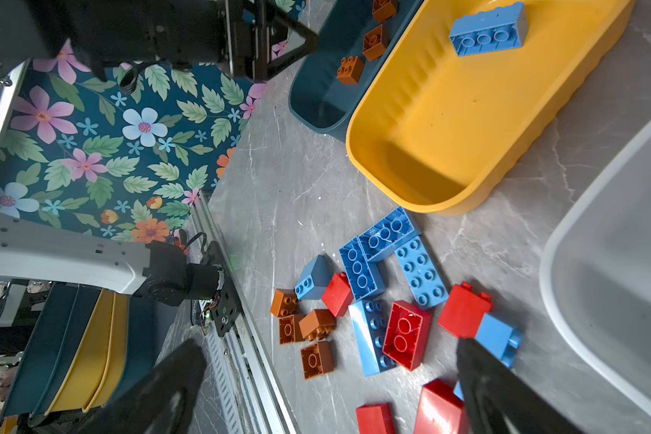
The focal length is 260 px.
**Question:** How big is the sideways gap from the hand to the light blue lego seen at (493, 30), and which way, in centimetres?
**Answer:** 16.5 to the right

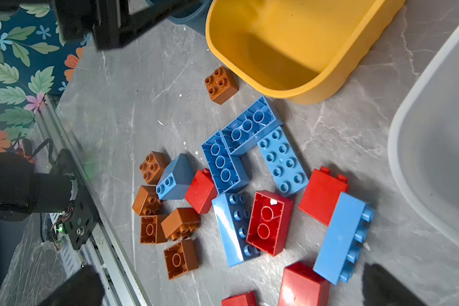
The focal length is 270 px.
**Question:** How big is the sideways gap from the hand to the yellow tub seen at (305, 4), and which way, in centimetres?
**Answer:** 8.9 to the right

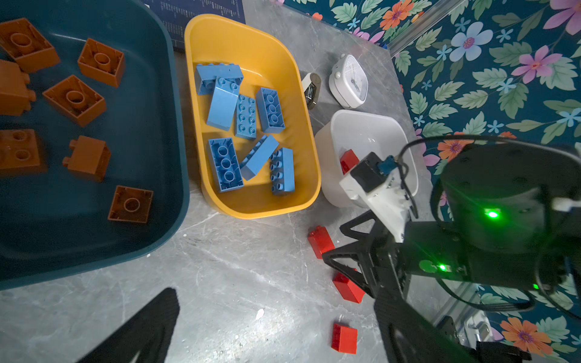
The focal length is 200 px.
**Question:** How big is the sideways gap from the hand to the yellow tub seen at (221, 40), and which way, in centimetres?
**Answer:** 8.6 to the left

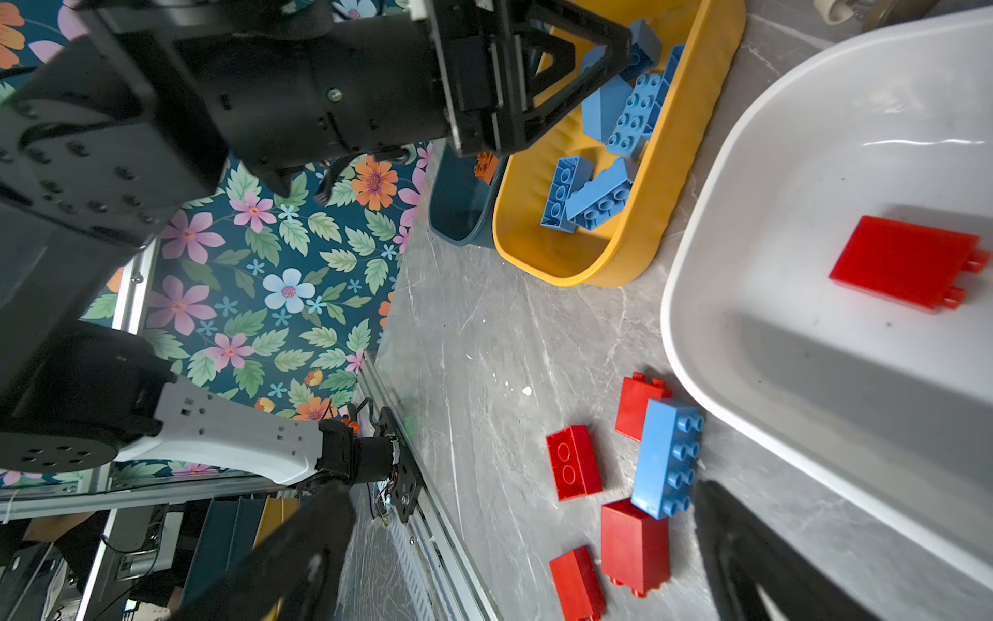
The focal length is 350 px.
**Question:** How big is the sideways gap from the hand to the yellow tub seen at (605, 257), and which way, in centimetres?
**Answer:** 6.0 to the right

